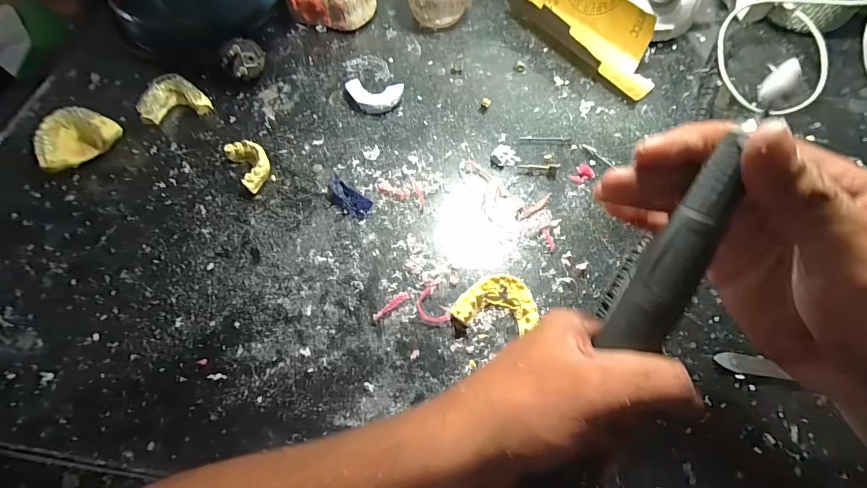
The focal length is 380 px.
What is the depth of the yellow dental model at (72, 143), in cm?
33.9
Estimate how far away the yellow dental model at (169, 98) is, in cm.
36.2
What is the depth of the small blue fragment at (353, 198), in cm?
32.0
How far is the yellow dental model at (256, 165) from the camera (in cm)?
32.8
